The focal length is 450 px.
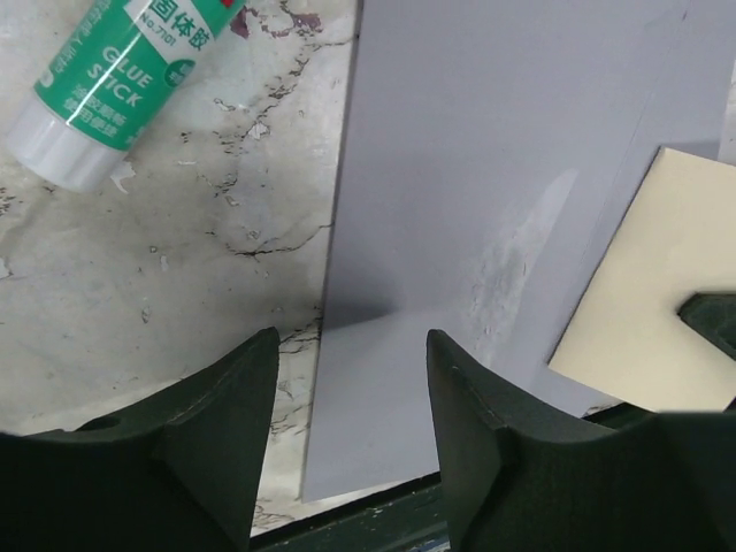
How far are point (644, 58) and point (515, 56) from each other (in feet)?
0.173

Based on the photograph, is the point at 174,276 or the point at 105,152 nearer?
the point at 105,152

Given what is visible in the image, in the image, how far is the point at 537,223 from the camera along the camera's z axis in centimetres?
17.1

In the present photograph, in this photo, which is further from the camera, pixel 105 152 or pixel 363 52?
pixel 363 52

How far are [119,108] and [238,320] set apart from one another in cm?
7.4

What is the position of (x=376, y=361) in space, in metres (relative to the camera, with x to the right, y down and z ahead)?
(0.002, 0.032, 0.178)

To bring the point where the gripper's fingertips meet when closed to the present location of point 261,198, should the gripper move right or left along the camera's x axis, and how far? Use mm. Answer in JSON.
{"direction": "left", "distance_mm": 24}

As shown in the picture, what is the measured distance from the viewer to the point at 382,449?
0.690 feet

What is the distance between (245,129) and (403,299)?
0.266ft

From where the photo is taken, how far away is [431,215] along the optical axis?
15.1 centimetres

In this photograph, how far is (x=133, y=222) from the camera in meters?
0.116

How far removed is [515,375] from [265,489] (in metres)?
0.128

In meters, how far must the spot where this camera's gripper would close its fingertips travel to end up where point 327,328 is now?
0.014

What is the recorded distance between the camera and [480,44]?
0.413 feet

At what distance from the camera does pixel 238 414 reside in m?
0.103

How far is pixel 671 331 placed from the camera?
18.6 centimetres

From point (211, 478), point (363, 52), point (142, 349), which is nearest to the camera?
point (211, 478)

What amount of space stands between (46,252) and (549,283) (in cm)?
17.8

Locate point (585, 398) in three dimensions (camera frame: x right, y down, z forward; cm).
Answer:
(12.5, 6.8, 26.1)

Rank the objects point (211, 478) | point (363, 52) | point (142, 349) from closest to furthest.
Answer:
point (211, 478), point (363, 52), point (142, 349)

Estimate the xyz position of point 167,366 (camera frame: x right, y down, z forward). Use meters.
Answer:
(-0.065, 0.027, 0.143)

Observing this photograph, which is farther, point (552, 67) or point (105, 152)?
point (552, 67)

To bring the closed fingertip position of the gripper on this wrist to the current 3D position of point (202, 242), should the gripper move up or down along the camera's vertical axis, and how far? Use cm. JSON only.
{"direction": "up", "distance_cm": 3.0}

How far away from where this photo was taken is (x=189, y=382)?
0.097 metres

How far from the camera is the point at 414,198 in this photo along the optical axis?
14.5cm

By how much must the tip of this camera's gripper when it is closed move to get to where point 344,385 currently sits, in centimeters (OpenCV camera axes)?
(-0.4, 2.2, 2.9)

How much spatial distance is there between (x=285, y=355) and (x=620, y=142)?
0.476ft
